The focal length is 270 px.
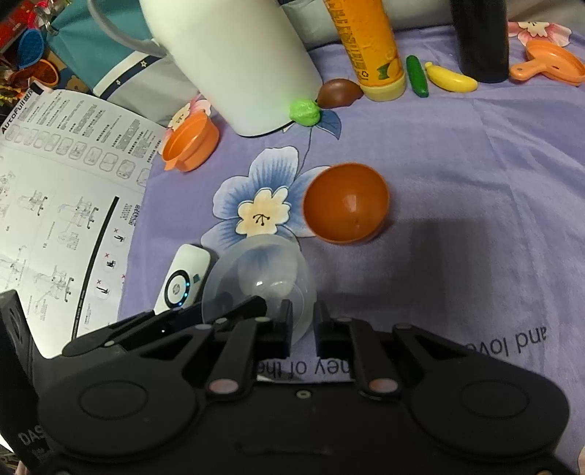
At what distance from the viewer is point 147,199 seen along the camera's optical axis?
38.9 centimetres

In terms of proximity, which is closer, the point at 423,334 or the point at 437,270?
the point at 423,334

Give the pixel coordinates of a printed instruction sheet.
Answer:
[62,205]

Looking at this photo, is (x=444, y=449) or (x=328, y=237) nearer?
(x=444, y=449)

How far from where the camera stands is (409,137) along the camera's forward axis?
22.7 centimetres

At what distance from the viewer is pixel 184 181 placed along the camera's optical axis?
35.9cm

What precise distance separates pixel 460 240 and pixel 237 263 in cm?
16.1

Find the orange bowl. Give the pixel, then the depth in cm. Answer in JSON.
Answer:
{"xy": [346, 203], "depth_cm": 21.3}

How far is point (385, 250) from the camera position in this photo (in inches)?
7.84

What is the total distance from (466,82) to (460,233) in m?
0.173

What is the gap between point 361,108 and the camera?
26.7 cm

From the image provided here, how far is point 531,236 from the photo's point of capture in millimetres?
148

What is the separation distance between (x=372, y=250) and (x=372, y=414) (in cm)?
16.5

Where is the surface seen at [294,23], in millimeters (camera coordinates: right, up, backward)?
(-12, 303, -288)

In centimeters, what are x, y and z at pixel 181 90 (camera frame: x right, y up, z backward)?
(-23.8, 29.3, -43.4)

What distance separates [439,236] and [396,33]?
0.316 m

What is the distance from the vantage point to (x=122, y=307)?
1.072 ft

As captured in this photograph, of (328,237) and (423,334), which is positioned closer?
(423,334)

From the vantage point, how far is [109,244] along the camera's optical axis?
380 millimetres
